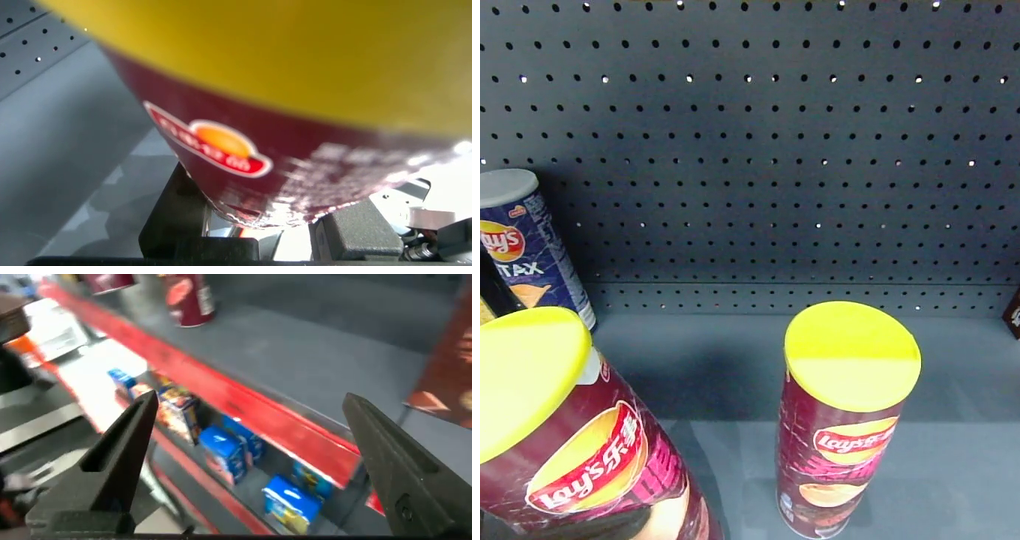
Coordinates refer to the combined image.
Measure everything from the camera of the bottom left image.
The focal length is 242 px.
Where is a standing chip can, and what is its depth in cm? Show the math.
Pixel: (190, 301)
Opposite edges: (165, 303), (210, 290)
Apparent span = √((210 − 165)² + (303 − 290)²) = 47 px
Actual span ≈ 6.2 cm
Depth = focal length × actual span / apparent span = 242 × 6.2 / 47 = 31.9 cm
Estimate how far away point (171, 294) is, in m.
0.317
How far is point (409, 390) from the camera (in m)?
0.209
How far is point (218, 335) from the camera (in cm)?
31.7
